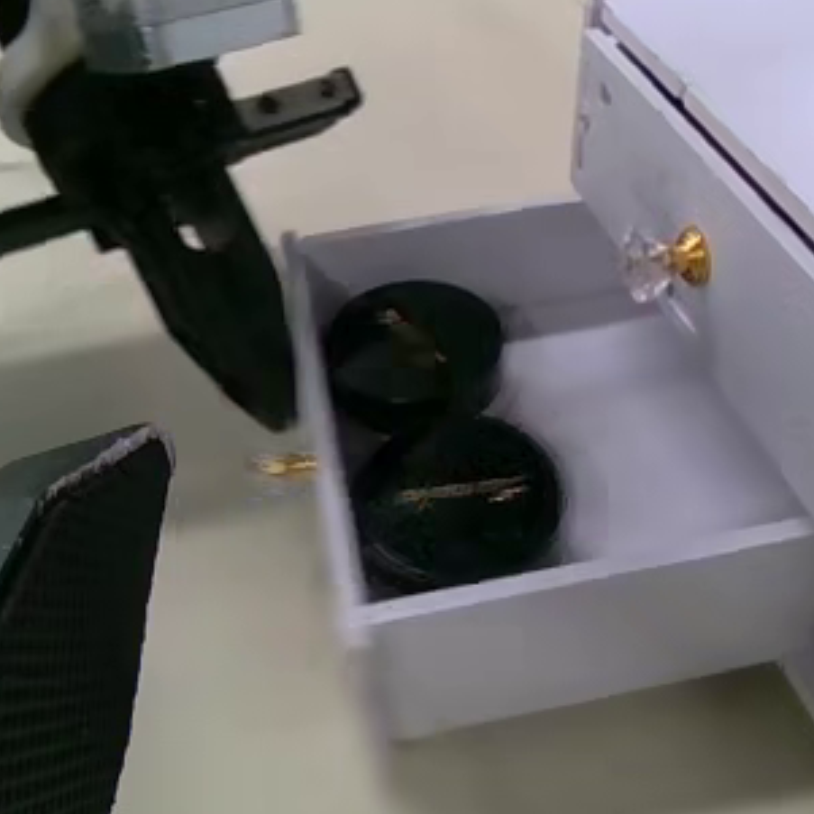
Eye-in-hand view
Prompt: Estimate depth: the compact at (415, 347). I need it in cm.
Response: Approx. 29.8 cm

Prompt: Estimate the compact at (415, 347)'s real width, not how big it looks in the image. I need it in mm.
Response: Approx. 49 mm

